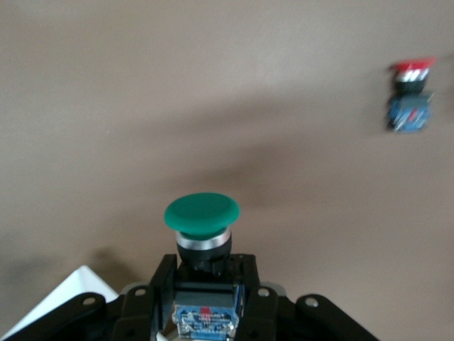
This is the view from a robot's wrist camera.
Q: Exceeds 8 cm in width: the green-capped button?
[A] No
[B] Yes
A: A
